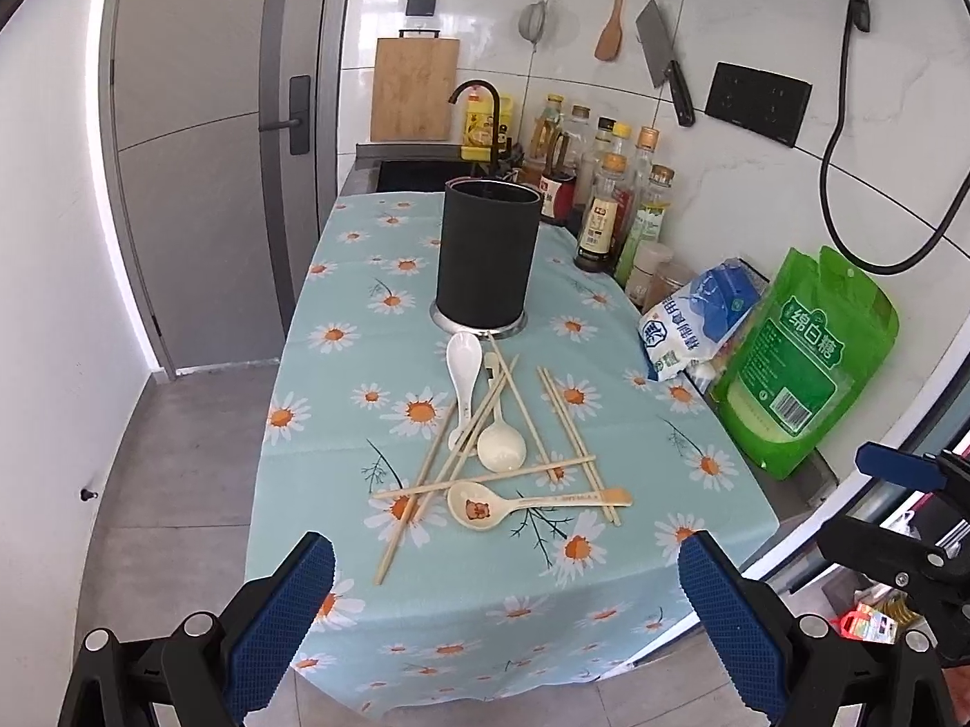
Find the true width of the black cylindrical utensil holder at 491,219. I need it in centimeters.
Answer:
Around 9.9cm.
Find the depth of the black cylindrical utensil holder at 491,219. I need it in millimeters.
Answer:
Around 383mm.
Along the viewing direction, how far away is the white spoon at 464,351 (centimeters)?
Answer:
Around 42.5cm.
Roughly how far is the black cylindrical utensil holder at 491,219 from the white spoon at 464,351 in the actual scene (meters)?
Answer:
Around 0.135m.
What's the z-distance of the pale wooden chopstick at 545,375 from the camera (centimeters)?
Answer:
Around 44.3cm.
